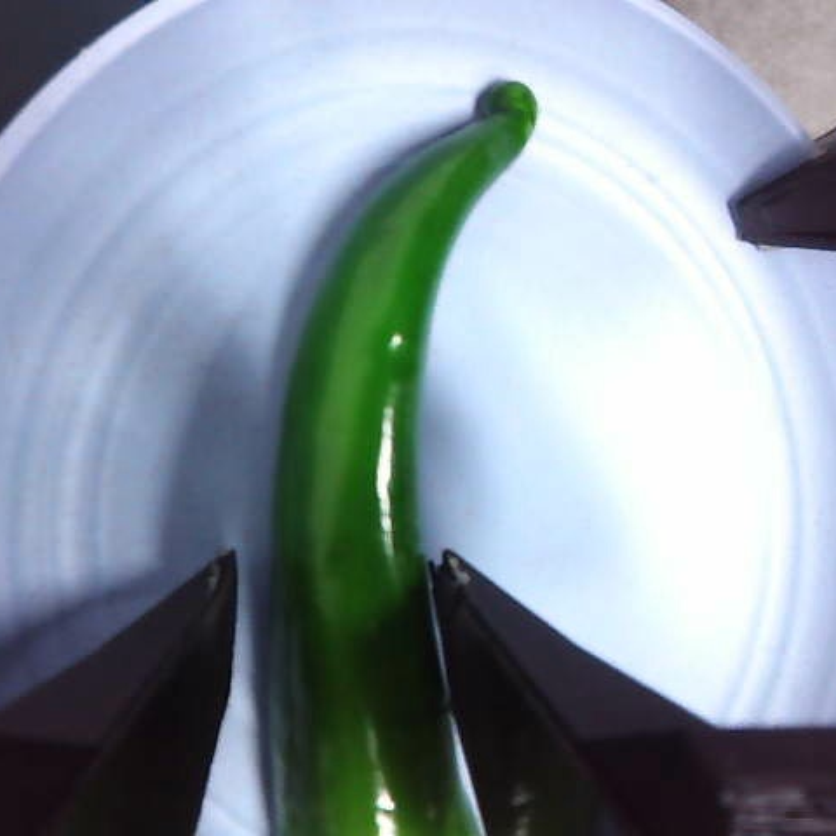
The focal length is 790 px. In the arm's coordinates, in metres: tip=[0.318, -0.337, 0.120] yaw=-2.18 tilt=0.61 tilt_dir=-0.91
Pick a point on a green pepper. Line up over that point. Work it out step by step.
Green pepper: at (363, 730)
Going straight down, the gripper lands at: (338, 578)
Offset right in the picture: about 0.002 m
Offset up in the picture: about -0.023 m
Picture right, in the arm's axes = (cos(yaw), sin(yaw)) = (cos(-2.18), sin(-2.18)) = (-0.572, -0.820)
Picture up, in the arm's axes = (-sin(yaw), cos(yaw)) = (0.820, -0.572)
Move = offset right * picture right + offset up * picture up = 0.002 * (-0.572, -0.820) + (-0.023) * (0.820, -0.572) = (-0.020, 0.012) m
New position = tip + move = (0.318, -0.337) + (-0.020, 0.012) = (0.298, -0.325) m
Distance to move = sqrt((-0.020)^2 + 0.012^2) = 0.023 m
Already lined up (within 0.02 m)? 0.023 >= 0.02, so no
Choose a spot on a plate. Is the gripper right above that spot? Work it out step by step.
Plate: at (652, 453)
Going straight down, the gripper lands at: (338, 578)
Offset right in the picture: about 0.080 m
Offset up in the picture: about 0.028 m
Picture right, in the arm's axes = (cos(yaw), sin(yaw)) = (cos(-2.18), sin(-2.18)) = (-0.572, -0.820)
Picture up, in the arm's axes = (-sin(yaw), cos(yaw)) = (0.820, -0.572)
Move = offset right * picture right + offset up * picture up = 0.080 * (-0.572, -0.820) + 0.028 * (0.820, -0.572) = (-0.023, -0.082) m
New position = tip + move = (0.318, -0.337) + (-0.023, -0.082) = (0.295, -0.419) m
Distance to move = sqrt((-0.023)^2 + (-0.082)^2) = 0.085 m
Lined up (within 0.02 m)? 0.085 >= 0.02, so no
